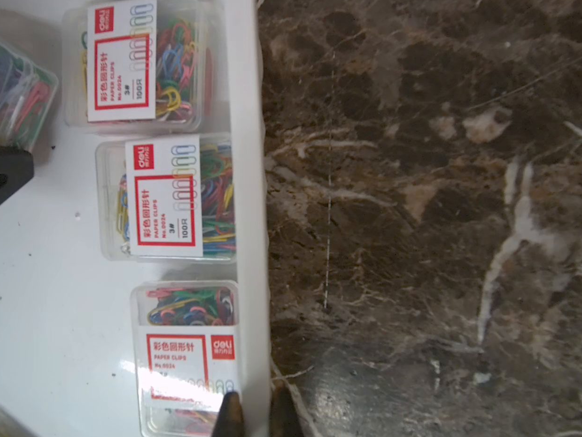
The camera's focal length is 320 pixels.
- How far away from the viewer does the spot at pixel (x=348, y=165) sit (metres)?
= 0.147
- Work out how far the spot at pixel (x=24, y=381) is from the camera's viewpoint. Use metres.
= 0.167
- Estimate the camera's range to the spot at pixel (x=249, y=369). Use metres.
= 0.082
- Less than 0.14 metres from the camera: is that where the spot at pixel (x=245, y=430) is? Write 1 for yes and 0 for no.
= 1
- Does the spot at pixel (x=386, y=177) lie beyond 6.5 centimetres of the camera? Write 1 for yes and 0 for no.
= 1
